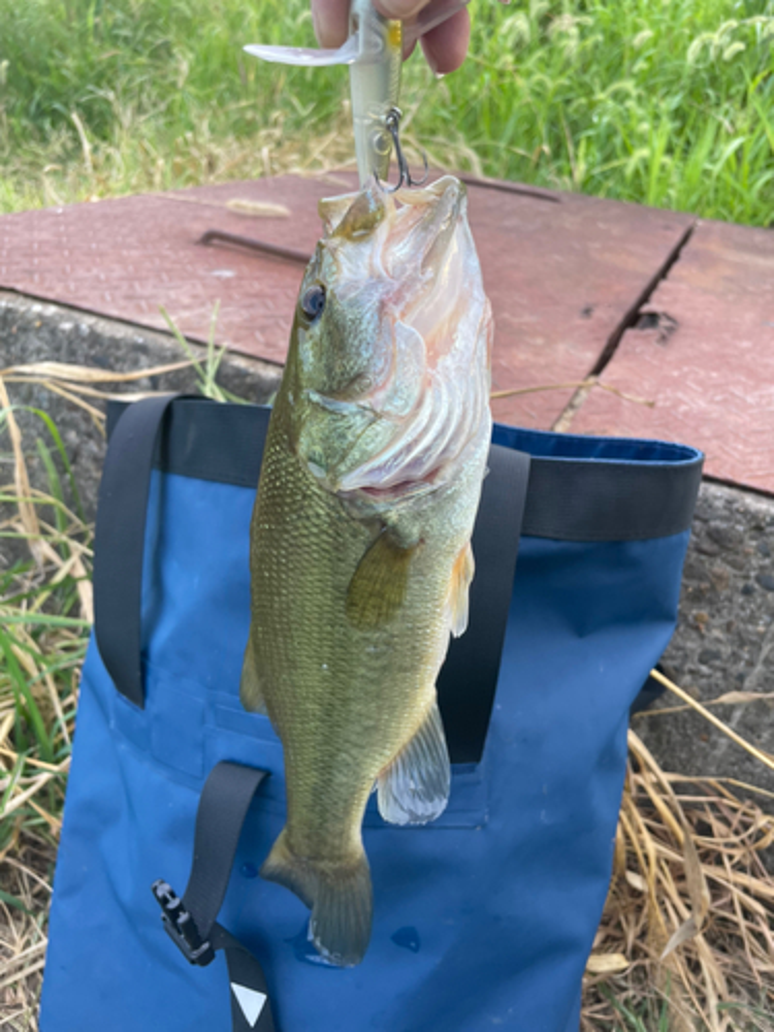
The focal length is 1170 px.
Tell me the distance from the viewpoint to the largemouth bass.
20.6 inches
Check whether the plastic buckle lies at a greater depth than the point at (756, 562). Yes or no?
no
Tell me the distance between the camera and the point at (188, 605).
26.0 inches
How far back from the lens is the point at (566, 413)?
34.7 inches
Tell me the distance between the camera and the point at (230, 420).
25.8 inches
